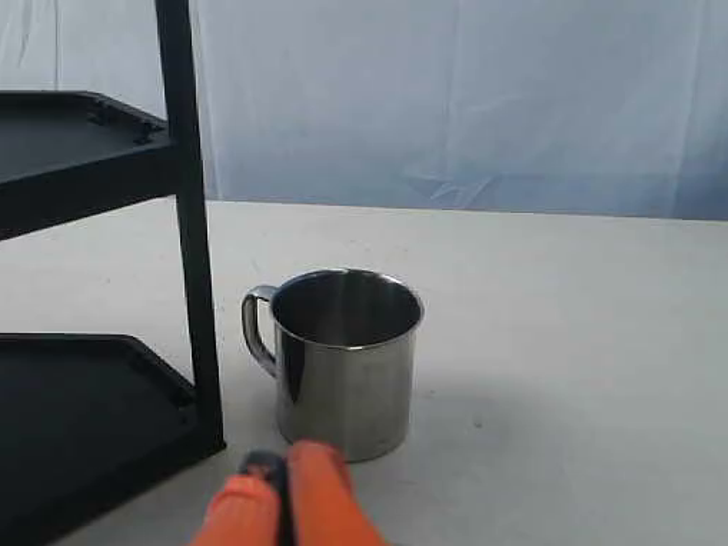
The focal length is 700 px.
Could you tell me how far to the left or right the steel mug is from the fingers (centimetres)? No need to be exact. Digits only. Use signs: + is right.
3

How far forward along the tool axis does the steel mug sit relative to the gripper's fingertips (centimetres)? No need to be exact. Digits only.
22

